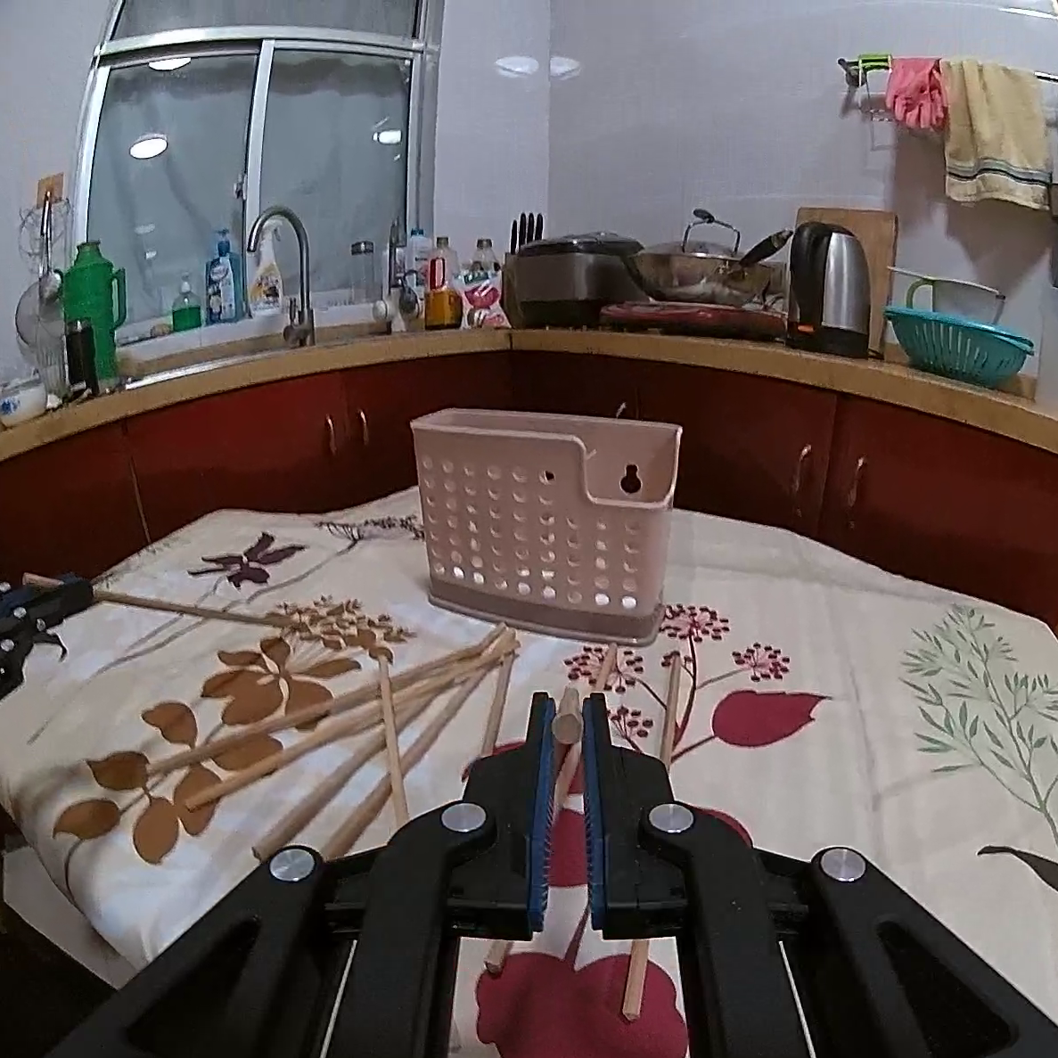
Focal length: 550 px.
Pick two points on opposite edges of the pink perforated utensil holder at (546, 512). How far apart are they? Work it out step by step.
Actual size: about 15.9 cm
Edge pixels: (526, 628), (547, 415)
Size in pixels = sqrt((547 - 526)^2 + (628 - 415)^2) = 214 px
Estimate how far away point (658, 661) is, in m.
0.372
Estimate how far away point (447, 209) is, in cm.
140.5
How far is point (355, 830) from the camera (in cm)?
23.4
